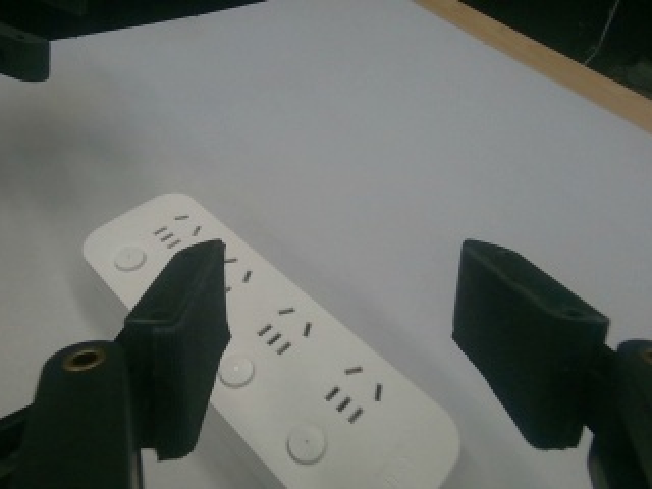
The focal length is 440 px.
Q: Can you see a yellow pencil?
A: No.
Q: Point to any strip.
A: (269,345)
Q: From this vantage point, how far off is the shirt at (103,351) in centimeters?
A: Not found.
